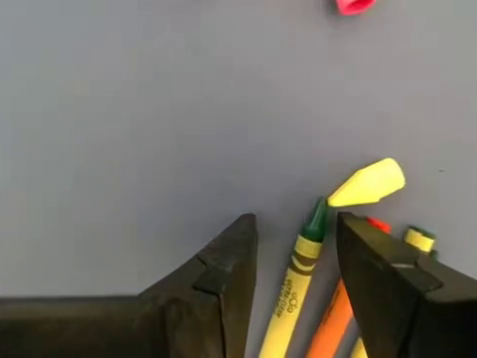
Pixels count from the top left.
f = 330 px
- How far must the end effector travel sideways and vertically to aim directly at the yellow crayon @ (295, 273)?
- right 0.0 centimeters / down 1.2 centimeters
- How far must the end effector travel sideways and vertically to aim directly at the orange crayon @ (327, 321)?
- right 1.2 centimeters / down 3.1 centimeters
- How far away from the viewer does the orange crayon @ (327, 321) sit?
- 11.3 centimeters
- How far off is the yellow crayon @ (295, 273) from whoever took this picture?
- 10.7 centimeters
